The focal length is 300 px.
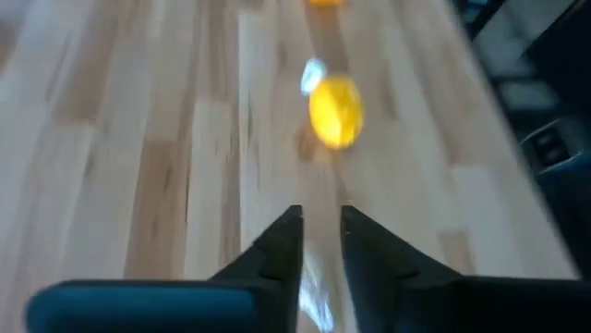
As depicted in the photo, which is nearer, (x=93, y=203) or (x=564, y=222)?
(x=93, y=203)

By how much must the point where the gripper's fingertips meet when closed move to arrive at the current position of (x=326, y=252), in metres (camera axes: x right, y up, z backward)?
(0.015, -0.052, -0.147)

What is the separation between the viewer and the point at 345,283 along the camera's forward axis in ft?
0.812

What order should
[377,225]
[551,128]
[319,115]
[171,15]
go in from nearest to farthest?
1. [377,225]
2. [319,115]
3. [551,128]
4. [171,15]

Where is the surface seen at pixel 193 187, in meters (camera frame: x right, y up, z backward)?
(-0.091, -0.016, -0.263)

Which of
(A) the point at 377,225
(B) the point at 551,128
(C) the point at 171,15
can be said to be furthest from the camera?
(C) the point at 171,15

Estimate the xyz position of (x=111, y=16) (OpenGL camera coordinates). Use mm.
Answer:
(-212, 173, -336)

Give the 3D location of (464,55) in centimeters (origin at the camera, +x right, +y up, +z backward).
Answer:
(23.2, 15.7, -41.0)

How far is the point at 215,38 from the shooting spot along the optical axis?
13.68 inches

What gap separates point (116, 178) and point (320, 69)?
22.0 cm

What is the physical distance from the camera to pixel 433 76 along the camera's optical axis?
38.0 centimetres

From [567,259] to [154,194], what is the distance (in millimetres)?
396

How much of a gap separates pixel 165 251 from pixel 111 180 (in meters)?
0.079

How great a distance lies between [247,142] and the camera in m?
0.292

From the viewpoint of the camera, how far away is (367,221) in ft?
0.300

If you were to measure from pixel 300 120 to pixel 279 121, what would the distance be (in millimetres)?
23

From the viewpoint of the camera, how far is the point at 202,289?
0.114ft

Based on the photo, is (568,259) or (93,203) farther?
(568,259)

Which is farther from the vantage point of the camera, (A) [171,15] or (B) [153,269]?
(A) [171,15]

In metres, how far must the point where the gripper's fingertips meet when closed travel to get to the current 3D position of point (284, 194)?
0.166

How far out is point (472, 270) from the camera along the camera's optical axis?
27.1cm

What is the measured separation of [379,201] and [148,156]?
218mm

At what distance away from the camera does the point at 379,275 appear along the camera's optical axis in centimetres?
6.8

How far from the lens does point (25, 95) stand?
10.82 inches

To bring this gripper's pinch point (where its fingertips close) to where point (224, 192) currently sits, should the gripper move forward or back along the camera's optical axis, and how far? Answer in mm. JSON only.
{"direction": "forward", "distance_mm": 156}

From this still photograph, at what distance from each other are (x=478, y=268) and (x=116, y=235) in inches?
12.39

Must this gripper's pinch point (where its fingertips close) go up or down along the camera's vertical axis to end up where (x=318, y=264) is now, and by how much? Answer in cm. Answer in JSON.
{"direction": "down", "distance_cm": 6.1}
